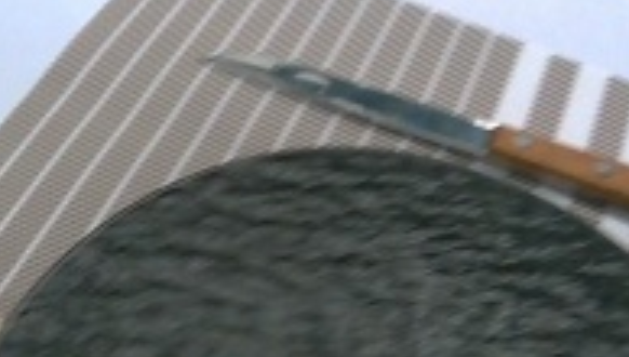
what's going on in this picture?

a knife with an orange-brown handle lies on a striped mat next to a dark, round, textured surface, all a bit blurry.

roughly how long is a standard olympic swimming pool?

50 metres

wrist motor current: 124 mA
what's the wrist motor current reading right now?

the wrist motor current is 124 mA.

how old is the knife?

can't tell from a photo

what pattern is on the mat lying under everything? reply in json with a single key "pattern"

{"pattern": "stripes"}

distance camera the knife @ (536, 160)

24.0 cm

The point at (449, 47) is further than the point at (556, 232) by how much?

6.9 cm

